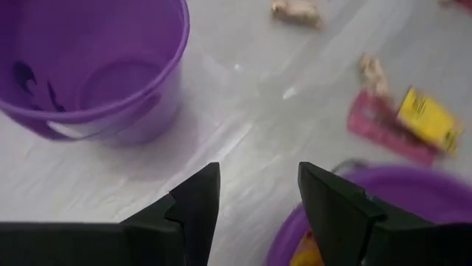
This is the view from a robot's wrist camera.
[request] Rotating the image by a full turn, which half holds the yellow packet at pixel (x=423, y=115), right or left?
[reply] Right.
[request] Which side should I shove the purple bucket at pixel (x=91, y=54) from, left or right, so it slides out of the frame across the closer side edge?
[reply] Right.
